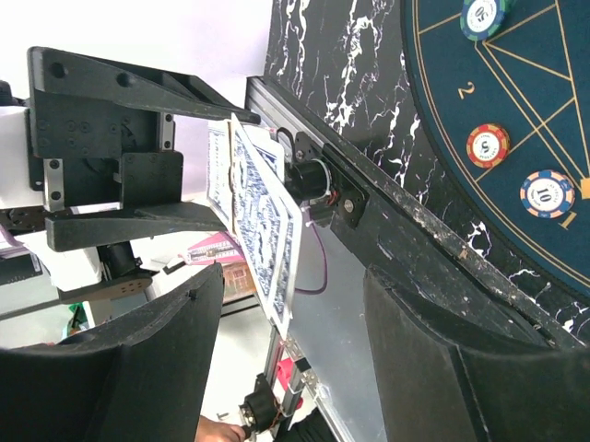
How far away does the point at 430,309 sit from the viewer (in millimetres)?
95

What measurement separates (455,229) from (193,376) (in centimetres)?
36.9

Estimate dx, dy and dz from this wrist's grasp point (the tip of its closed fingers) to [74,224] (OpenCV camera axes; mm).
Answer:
(-134, -20, 70)

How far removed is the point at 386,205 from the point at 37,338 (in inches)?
120.60

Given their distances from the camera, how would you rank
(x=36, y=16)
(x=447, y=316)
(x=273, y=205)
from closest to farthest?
(x=447, y=316)
(x=273, y=205)
(x=36, y=16)

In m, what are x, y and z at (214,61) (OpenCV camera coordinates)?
(-0.157, -0.317, 0.697)

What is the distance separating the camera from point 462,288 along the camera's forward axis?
42.0 cm

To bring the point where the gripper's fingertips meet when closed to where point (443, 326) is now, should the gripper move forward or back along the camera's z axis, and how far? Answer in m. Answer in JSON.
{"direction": "back", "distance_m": 0.065}

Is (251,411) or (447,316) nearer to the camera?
(447,316)

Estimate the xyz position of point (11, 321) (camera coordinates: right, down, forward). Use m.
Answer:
(-2.140, 0.732, 2.691)

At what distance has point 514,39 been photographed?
0.994 feet

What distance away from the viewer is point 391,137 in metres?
0.456

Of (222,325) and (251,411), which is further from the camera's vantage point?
(222,325)

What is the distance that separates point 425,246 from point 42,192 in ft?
1.310

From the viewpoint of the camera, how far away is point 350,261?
599 millimetres

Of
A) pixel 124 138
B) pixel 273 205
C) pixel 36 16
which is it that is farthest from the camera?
pixel 36 16

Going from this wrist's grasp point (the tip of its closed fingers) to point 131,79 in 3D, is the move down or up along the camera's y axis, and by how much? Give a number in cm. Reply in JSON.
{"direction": "up", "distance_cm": 10.4}

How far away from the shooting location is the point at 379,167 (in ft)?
1.606

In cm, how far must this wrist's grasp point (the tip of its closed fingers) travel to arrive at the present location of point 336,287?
52.3

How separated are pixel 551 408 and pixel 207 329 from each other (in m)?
0.098

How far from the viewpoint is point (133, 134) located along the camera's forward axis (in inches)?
9.58

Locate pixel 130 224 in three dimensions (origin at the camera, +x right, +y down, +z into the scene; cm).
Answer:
(-10.7, 0.0, 23.4)

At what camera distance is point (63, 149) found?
214 millimetres

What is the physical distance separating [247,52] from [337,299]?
51.2cm

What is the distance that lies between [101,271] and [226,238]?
0.334 metres

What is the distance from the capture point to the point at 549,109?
29.3 cm

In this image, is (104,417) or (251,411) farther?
(251,411)
